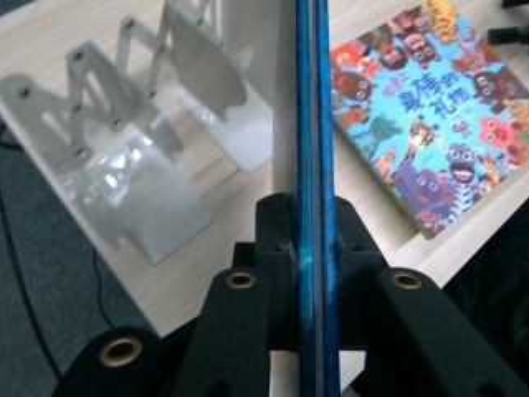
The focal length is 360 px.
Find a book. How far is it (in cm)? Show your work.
Pixel: (443, 121)
Edges: (370, 32), (497, 187)
Size in pixels = sqrt((497 - 370)^2 + (187 - 32)^2) = 200 px
True size ≈ 25.5 cm
Distance from the camera = focal length * true size / size in pixels = 360 * 25.5 / 200 = 45.9 cm
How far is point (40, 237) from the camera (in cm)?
97.5
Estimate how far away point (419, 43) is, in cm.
48.2
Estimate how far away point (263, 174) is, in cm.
43.7
